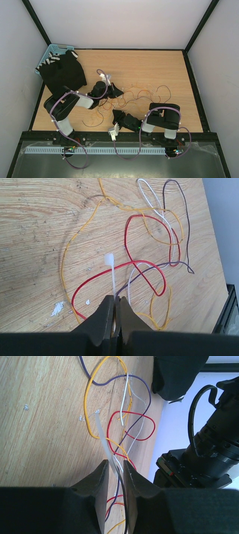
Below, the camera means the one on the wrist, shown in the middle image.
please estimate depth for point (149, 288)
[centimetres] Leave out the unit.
29.9
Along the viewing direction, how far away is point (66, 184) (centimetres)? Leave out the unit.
21.0
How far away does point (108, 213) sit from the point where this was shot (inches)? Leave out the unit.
10.0
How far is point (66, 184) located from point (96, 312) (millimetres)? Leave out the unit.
156
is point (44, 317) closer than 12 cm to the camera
No.
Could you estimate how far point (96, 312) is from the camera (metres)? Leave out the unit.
0.104
